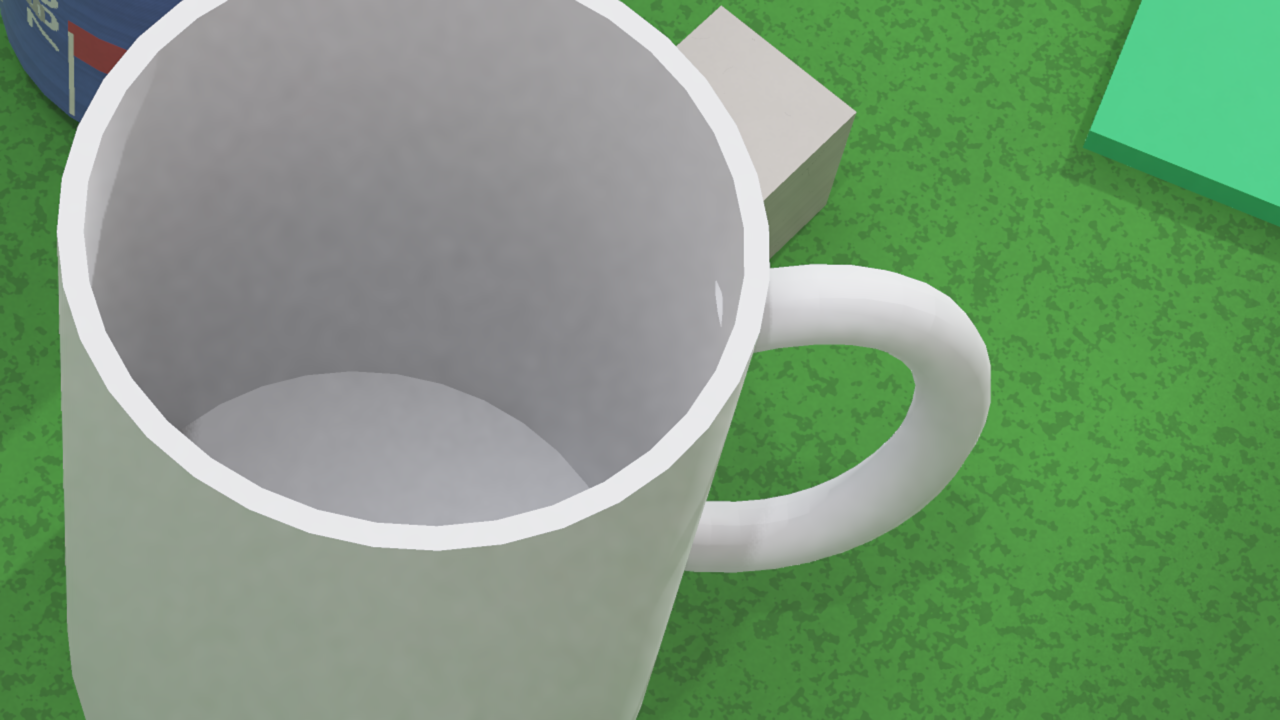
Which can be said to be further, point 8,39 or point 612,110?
point 8,39

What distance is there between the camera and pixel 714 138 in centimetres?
43.6

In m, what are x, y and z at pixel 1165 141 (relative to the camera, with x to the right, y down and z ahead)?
(0.083, -0.034, 0.571)

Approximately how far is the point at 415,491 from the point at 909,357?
0.331 ft

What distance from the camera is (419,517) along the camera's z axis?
20.64 inches

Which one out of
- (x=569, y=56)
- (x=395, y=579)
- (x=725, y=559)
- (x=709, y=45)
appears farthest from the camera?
(x=709, y=45)

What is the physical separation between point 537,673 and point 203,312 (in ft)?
0.28

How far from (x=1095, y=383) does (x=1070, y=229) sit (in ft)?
0.09

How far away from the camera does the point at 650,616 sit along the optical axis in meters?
0.46

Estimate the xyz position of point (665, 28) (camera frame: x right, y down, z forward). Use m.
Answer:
(0.004, -0.053, 0.576)

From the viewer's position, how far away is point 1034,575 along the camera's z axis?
1.761 feet

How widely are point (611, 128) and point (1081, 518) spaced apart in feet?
0.40

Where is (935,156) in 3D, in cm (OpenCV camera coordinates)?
(4.6, -3.2, 57.0)

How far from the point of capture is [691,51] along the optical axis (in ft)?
1.78

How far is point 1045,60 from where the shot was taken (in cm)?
58.2

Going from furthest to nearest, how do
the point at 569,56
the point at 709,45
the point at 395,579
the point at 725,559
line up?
1. the point at 709,45
2. the point at 725,559
3. the point at 569,56
4. the point at 395,579

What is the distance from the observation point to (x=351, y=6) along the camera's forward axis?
1.477 feet

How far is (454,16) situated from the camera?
454 millimetres

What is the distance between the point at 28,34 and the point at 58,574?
0.08m

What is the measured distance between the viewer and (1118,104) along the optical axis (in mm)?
573

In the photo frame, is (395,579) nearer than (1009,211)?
Yes

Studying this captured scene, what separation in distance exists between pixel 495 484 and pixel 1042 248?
98mm
